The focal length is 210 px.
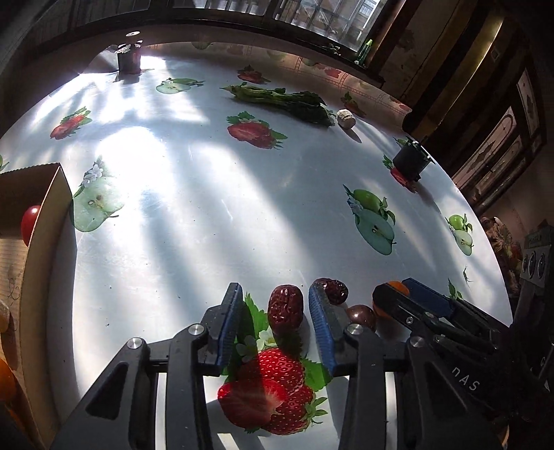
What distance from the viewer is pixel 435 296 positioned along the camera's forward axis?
141 mm

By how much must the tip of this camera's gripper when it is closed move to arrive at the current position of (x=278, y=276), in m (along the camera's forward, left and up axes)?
(0.014, -0.002, 0.005)

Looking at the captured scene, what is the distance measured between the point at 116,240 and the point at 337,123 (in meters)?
0.393

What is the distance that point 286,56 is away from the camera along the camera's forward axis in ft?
1.249

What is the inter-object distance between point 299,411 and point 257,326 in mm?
63

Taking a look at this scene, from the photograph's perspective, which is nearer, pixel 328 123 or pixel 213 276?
pixel 213 276

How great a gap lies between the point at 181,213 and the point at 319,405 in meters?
0.165

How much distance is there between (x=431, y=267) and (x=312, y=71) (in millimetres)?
498

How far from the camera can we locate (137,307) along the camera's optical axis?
10.1cm

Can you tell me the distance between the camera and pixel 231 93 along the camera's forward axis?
0.908ft

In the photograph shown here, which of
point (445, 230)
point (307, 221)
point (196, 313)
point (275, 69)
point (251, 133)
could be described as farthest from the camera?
point (275, 69)

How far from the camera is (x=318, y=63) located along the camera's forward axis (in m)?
0.389

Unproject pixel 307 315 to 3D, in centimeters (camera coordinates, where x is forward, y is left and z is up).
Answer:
(13.5, -2.1, -5.6)

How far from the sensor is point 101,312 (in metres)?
0.090

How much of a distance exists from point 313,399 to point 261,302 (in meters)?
0.074

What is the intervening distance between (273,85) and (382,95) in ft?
1.048

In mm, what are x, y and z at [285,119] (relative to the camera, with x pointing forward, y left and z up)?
(286, -14, 170)

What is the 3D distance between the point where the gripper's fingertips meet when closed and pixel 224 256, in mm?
40

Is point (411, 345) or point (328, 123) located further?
point (328, 123)

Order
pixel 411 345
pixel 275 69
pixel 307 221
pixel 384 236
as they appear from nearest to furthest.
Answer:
pixel 411 345
pixel 307 221
pixel 384 236
pixel 275 69

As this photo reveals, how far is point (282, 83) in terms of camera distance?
40.2cm

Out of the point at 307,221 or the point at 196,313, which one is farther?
the point at 307,221

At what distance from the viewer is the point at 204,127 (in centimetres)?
21.5

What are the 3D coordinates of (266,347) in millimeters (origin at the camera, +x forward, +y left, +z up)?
(115, 6, -69)

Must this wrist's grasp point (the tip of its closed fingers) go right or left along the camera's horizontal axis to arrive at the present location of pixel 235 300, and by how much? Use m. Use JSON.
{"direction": "left", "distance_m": 0.020}

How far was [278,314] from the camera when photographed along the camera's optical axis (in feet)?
0.375

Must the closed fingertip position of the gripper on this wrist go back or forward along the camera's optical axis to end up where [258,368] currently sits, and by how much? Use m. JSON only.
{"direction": "back", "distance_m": 0.024}
